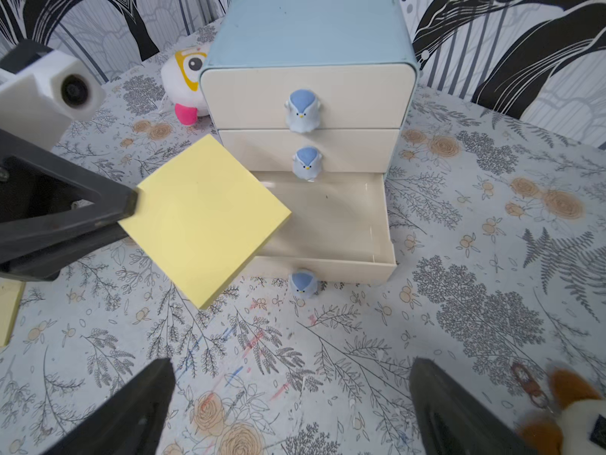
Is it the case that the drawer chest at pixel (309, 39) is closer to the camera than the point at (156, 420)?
No

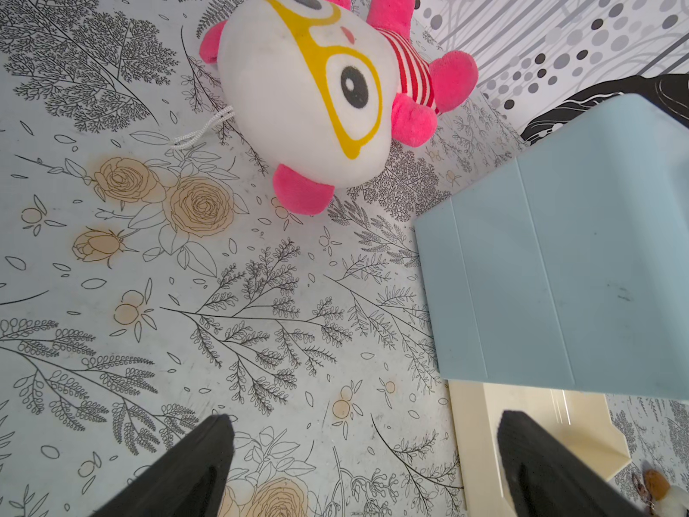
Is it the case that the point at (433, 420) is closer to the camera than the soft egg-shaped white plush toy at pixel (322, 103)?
No

